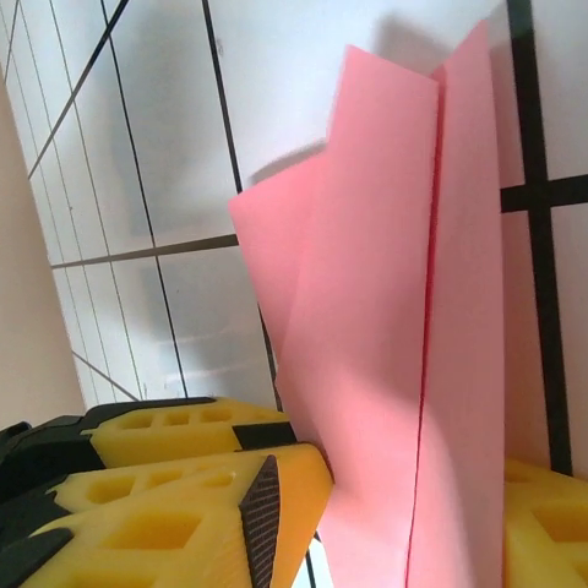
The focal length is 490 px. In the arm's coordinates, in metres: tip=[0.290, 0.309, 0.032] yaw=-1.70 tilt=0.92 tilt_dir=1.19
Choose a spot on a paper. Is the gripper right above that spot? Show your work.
Paper: pixel (379, 305)
Spot straight below the gripper: (409, 455)
Offset right in the picture ≈ -0.008 m
Offset up in the picture ≈ 0.030 m
Picture right, in the arm's axes = (cos(yaw), sin(yaw)) = (cos(-1.70), sin(-1.70)) = (-0.129, -0.992)
Picture up, in the arm's axes = (-sin(yaw), cos(yaw)) = (0.992, -0.129)
Move = offset right × picture right + offset up × picture up = -0.008 × (-0.129, -0.992) + 0.030 × (0.992, -0.129) = (0.031, 0.004) m
New position = tip + move = (0.290, 0.309) + (0.031, 0.004) = (0.321, 0.313) m
Length of the move = √(0.031² + 0.004²) = 0.031 m
Lined up (within 0.02 m)? 0.031 ≥ 0.02, so no
